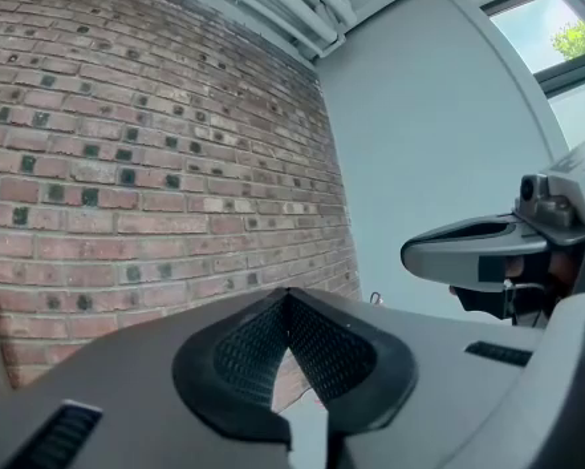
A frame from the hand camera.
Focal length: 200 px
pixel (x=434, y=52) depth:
0.659 m
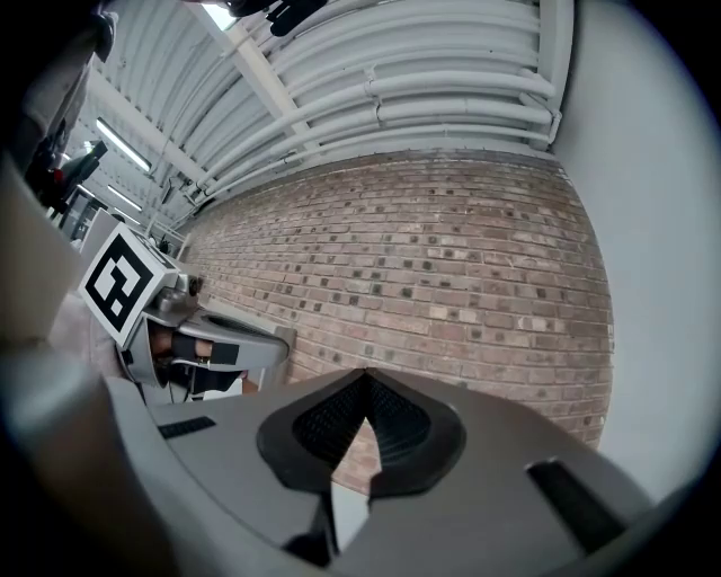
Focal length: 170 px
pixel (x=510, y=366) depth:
0.422 m
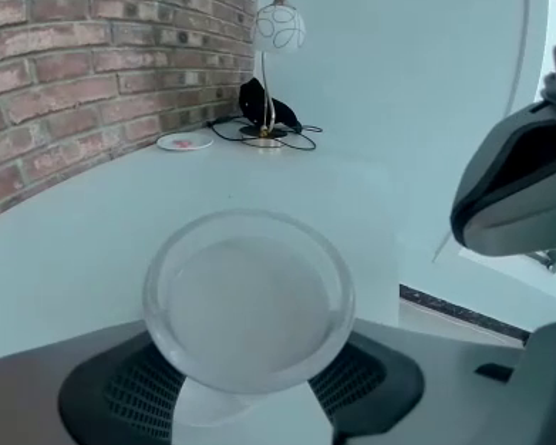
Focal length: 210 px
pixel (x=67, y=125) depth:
0.275 m
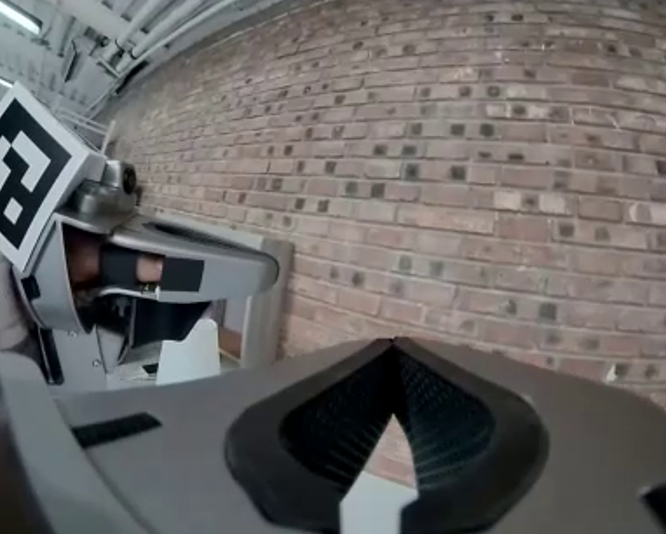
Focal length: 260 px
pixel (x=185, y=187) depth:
1.173 m
